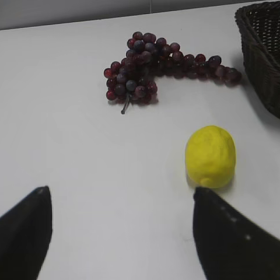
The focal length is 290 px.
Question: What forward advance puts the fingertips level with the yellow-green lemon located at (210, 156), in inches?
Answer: Around 8.0 inches forward.

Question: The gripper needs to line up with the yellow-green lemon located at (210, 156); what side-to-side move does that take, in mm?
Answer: Should be 105 millimeters right.

